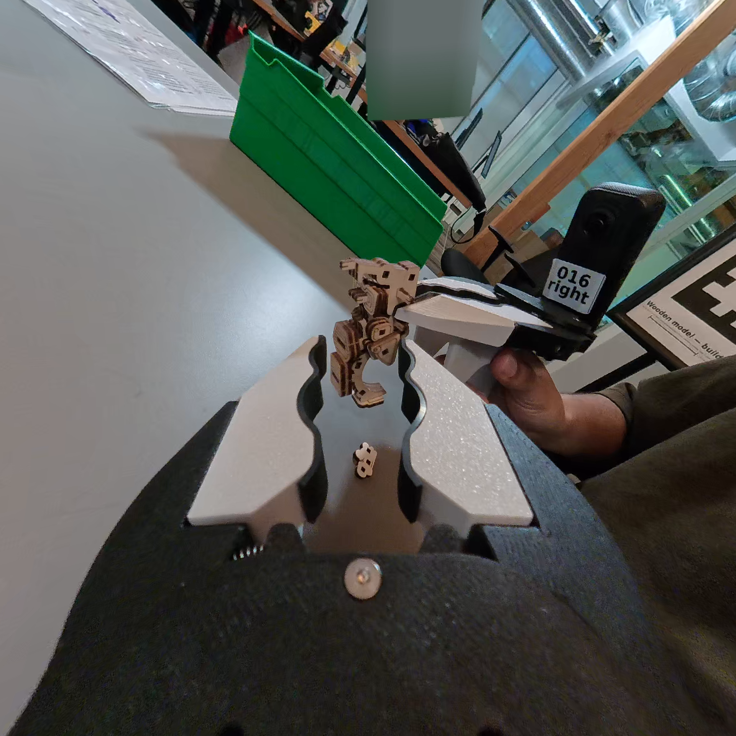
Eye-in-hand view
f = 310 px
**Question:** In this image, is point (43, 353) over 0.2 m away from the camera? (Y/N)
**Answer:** N.

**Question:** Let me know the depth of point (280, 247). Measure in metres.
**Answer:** 0.309 m.

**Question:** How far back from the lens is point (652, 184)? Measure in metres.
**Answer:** 4.115 m.

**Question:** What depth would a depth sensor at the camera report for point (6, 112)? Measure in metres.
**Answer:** 0.194 m.

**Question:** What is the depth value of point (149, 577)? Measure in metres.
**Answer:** 0.054 m.

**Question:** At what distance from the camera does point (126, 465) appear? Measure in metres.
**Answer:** 0.129 m.

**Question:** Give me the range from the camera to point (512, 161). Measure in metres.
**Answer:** 4.707 m.

